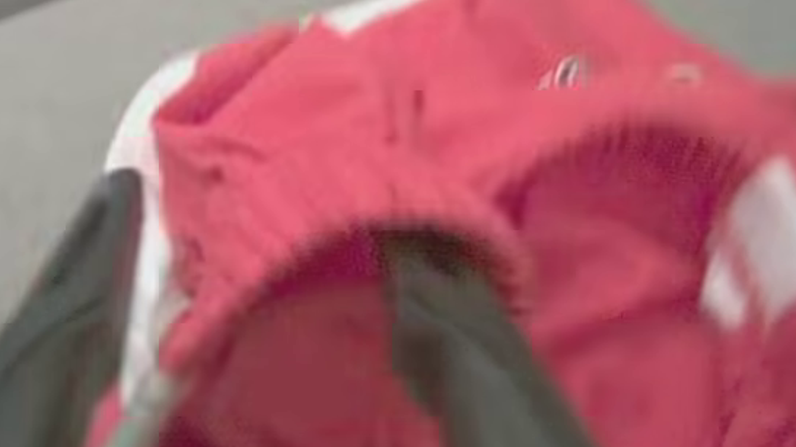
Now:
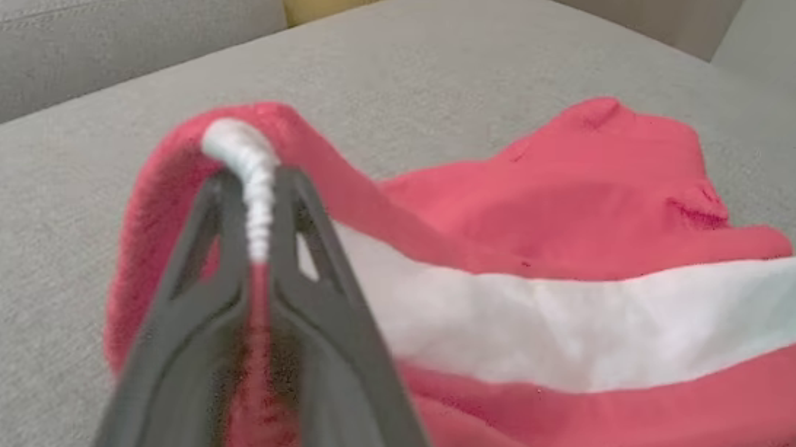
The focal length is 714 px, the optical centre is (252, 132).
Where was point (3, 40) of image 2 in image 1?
out of view
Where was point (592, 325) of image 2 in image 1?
hidden
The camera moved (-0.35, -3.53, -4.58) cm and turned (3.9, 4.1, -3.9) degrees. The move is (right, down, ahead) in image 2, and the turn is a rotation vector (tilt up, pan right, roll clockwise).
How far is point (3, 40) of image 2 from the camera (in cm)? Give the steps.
Same point in image 1: out of view, so can't triangulate
Depth by eye ≈ 49.9 cm
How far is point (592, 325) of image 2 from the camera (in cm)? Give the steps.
Same point in image 1: hidden, so can't triangulate
Depth by eye ≈ 21.3 cm
